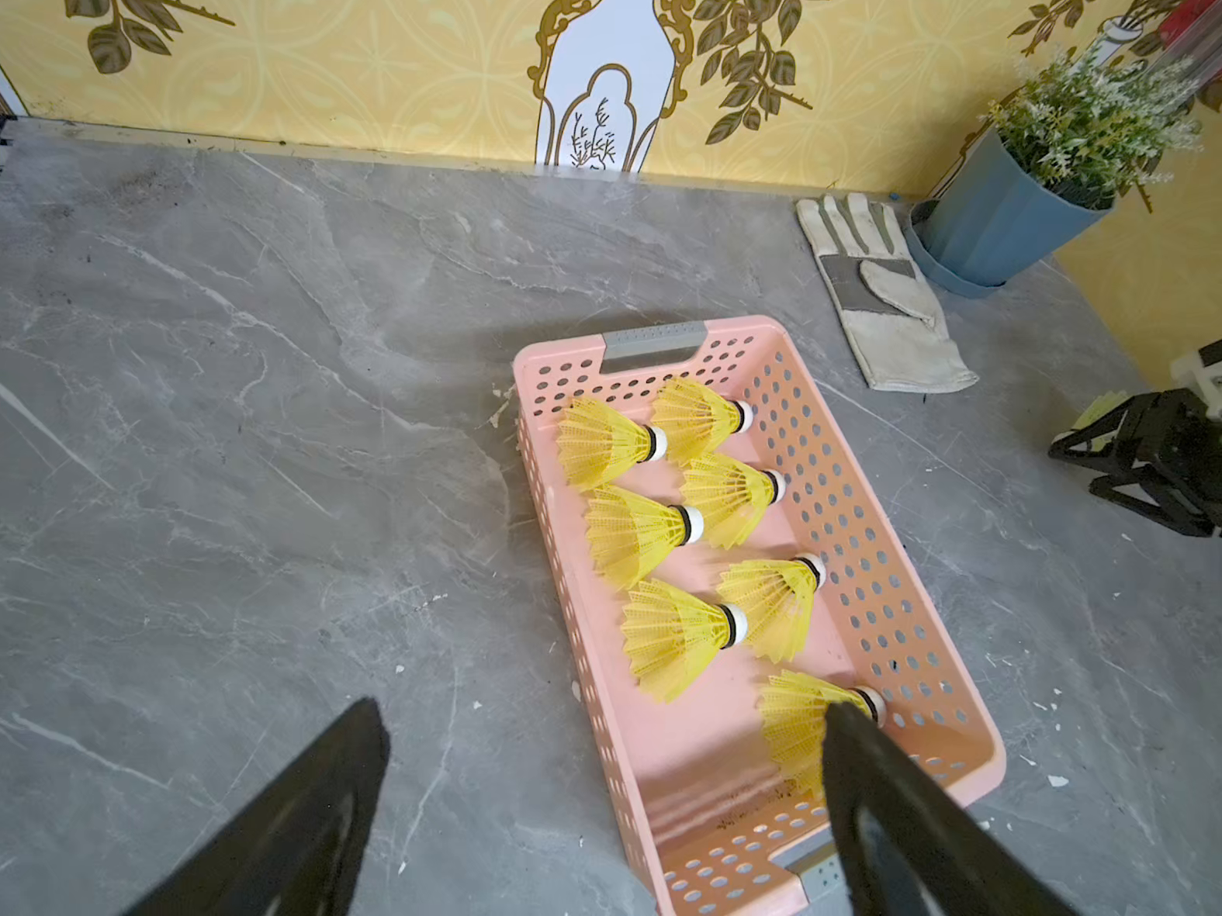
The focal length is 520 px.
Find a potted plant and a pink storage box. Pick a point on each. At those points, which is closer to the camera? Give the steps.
Potted plant: pixel (1084, 129), depth: about 47.5 cm
Pink storage box: pixel (711, 814), depth: about 31.2 cm
Comparison: 31.2 < 47.5
Answer: pink storage box
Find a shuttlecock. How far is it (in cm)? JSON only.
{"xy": [639, 530], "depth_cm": 32.8}
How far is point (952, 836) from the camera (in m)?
0.06
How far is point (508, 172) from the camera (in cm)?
52.2
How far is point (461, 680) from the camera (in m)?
0.31
